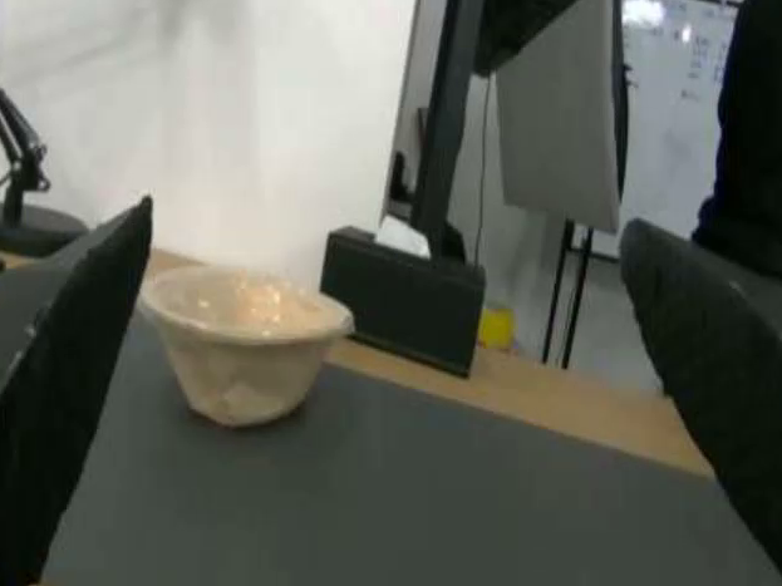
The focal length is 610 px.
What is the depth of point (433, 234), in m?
1.060
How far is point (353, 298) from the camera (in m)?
0.764
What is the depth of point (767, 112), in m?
1.247
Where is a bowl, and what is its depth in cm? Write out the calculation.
Position in the image: (244, 338)
Edge pixels: (145, 311), (317, 376)
Size in the image = √((317 − 145)² + (376 − 311)²) = 184 px
Actual size ≈ 14.1 cm
Depth = focal length × actual size / size in the image = 610 × 14.1 / 184 = 46.7 cm
